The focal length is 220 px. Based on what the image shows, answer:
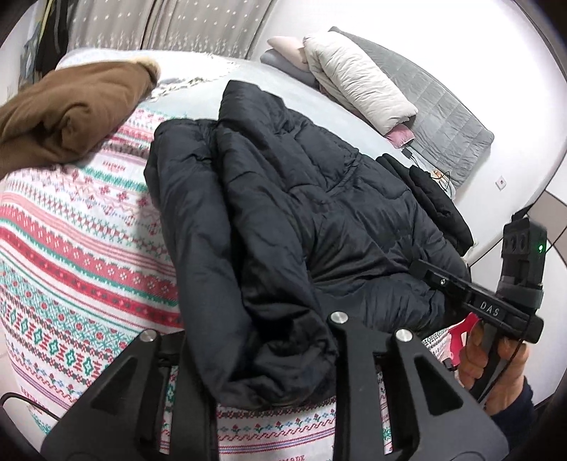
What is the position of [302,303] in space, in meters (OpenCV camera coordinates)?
(0.010, 0.030, 0.081)

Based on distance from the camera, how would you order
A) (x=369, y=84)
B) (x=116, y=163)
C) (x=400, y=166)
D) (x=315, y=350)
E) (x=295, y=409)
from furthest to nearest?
1. (x=369, y=84)
2. (x=400, y=166)
3. (x=116, y=163)
4. (x=295, y=409)
5. (x=315, y=350)

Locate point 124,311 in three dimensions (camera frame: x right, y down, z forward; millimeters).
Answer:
(-122, 67, 136)

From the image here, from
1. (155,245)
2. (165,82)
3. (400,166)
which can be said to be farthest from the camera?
(400,166)

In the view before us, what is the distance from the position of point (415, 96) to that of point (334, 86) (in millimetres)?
741

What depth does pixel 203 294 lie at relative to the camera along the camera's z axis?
7.5 centimetres

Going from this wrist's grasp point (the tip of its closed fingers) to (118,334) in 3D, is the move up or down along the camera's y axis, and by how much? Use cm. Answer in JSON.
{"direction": "down", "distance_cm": 4.8}

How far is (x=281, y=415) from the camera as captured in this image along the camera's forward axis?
0.130 meters

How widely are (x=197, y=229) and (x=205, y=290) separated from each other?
27mm

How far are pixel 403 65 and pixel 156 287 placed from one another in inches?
80.92

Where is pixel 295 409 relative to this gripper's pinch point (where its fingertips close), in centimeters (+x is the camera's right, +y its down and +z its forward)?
(1.6, 11.8, 0.6)

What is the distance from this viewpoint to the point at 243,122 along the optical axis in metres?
0.149

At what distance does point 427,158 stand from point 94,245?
181.4 cm

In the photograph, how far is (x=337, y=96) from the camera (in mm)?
1167

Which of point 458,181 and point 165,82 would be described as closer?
point 165,82

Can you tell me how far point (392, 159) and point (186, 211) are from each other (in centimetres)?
69.5

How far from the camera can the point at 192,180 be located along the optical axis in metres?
0.107

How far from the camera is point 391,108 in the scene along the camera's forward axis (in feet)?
3.407

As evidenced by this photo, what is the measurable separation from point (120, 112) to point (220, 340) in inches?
15.49

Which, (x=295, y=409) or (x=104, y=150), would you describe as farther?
(x=104, y=150)

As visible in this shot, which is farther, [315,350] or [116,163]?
[116,163]

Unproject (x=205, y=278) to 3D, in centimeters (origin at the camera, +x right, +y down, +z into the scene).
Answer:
(-2.7, 1.9, 7.9)

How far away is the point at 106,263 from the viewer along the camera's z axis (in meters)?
0.152

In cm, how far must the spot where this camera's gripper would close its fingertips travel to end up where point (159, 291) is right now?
10.5

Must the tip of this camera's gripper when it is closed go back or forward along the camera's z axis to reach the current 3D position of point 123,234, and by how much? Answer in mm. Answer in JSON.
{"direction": "forward", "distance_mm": 47}

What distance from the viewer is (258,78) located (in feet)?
2.889

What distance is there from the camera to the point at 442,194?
0.506 meters
